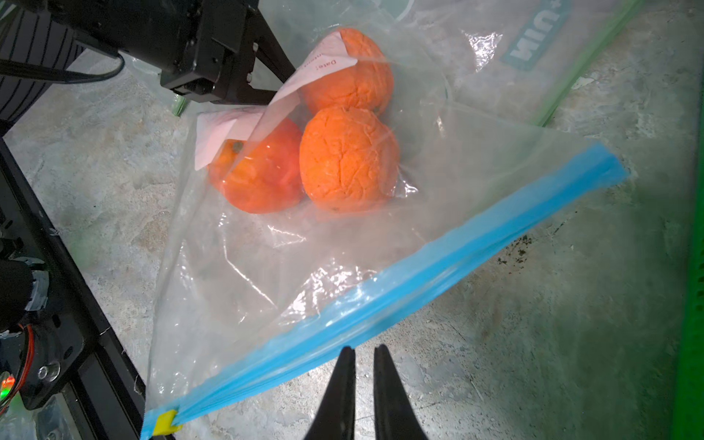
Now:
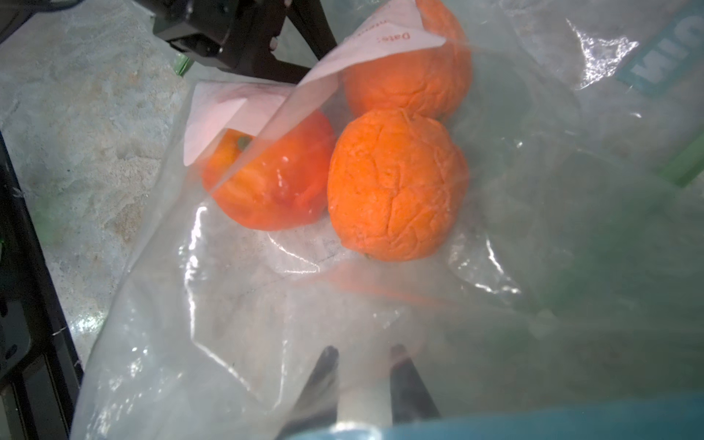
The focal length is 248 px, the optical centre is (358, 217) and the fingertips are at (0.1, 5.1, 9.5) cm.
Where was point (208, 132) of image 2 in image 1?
[213, 145]
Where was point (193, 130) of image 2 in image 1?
[200, 147]
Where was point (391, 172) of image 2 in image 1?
[336, 144]
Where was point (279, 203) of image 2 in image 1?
[268, 184]
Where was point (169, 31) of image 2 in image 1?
[176, 81]
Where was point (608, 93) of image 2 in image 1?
[498, 72]
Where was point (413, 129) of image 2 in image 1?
[348, 116]
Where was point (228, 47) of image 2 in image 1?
[218, 85]
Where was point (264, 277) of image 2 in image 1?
[265, 253]
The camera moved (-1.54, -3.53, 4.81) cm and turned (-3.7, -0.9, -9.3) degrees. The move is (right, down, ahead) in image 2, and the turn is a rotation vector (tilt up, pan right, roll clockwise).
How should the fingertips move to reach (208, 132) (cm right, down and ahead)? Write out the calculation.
In image 1: (213, 145)
Lens distortion: small
Without the rotation = (213, 145) rotated by (3.7, 0.9, 9.3) degrees = (230, 105)
Disparity in y = 105 - 132 = -27 px
Pixels from centre = 105 - 217 = -112 px
Depth = (focal length · move down - pixels from centre · move ahead) / disparity = (248 · (-3.53) - (-112) · 4.81) / (-27) = (-875.44 - (-538.72)) / (-27) = -336.72 / (-27) = 12.5 cm
Right of the camera ≈ -7.6 cm
Down from the camera ≈ -4.0 cm
Offset = (right, down, depth) - fingertips = (-7.6, -4.0, 12.5) - (0.1, 5.1, 9.5) = (-7.7, -9.1, 3.0) cm
If I closed now, would that point be between the fingertips? no
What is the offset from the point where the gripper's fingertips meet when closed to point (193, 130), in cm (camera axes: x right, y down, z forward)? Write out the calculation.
In image 1: (200, 147)
Lens distortion: small
Without the rotation = (200, 147) rotated by (3.7, 0.9, 9.3) degrees = (217, 105)
Disparity in y = 105 - 130 = -25 px
Pixels from centre = 105 - 217 = -112 px
Depth = (focal length · move down - pixels from centre · move ahead) / disparity = (248 · (-3.53) - (-112) · 4.81) / (-25) = (-875.44 - (-538.72)) / (-25) = -336.72 / (-25) = 13.5 cm
Right of the camera ≈ -9.1 cm
Down from the camera ≈ -4.4 cm
Offset = (right, down, depth) - fingertips = (-9.1, -4.4, 13.5) - (0.1, 5.1, 9.5) = (-9.2, -9.5, 4.0) cm
If I closed now, would that point be between the fingertips? no
